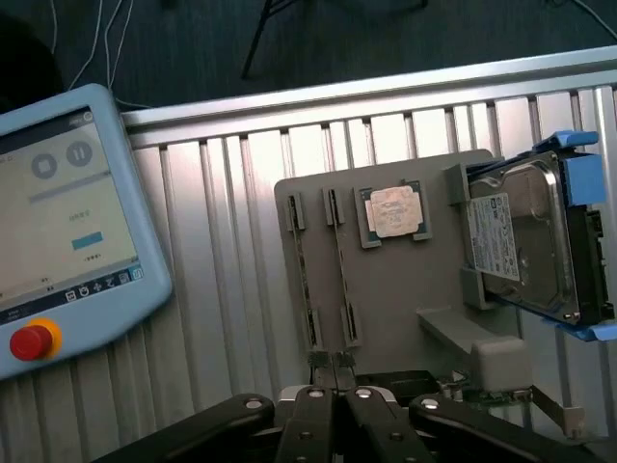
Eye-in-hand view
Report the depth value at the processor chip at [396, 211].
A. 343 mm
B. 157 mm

A

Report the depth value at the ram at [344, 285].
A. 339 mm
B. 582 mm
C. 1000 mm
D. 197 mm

A

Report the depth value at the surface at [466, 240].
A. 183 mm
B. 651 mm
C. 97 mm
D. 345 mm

D

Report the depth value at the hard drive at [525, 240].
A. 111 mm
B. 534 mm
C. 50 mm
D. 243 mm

D

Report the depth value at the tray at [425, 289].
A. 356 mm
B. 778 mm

A

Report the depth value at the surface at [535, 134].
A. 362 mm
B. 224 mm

A

